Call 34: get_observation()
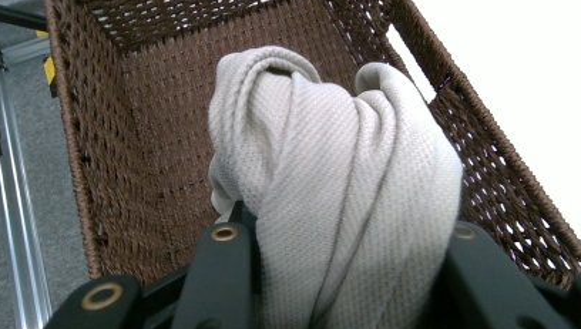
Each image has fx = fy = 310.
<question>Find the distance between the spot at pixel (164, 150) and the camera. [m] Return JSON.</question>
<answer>{"result_m": 0.318}</answer>
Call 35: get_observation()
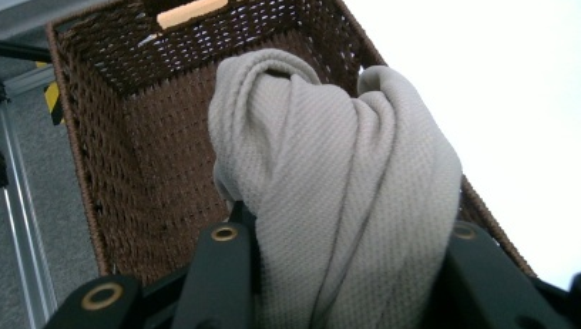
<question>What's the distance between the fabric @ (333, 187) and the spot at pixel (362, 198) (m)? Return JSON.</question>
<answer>{"result_m": 0.007}</answer>
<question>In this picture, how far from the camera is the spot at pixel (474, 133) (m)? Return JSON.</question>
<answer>{"result_m": 0.364}</answer>
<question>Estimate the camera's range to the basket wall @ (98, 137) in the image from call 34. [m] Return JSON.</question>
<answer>{"result_m": 0.230}</answer>
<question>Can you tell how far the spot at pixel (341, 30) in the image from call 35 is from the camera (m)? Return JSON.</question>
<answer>{"result_m": 0.305}</answer>
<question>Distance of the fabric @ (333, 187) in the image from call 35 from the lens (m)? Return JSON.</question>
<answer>{"result_m": 0.072}</answer>
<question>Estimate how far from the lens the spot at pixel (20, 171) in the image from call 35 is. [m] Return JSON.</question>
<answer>{"result_m": 1.024}</answer>
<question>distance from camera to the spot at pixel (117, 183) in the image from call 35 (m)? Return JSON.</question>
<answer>{"result_m": 0.281}</answer>
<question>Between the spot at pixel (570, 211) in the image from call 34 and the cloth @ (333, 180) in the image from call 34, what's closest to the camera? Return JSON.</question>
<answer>{"result": "cloth @ (333, 180) in the image from call 34"}</answer>
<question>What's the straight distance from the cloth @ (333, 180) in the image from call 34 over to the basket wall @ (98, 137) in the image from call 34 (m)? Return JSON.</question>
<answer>{"result_m": 0.221}</answer>
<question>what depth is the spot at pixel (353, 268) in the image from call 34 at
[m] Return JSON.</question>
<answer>{"result_m": 0.070}</answer>
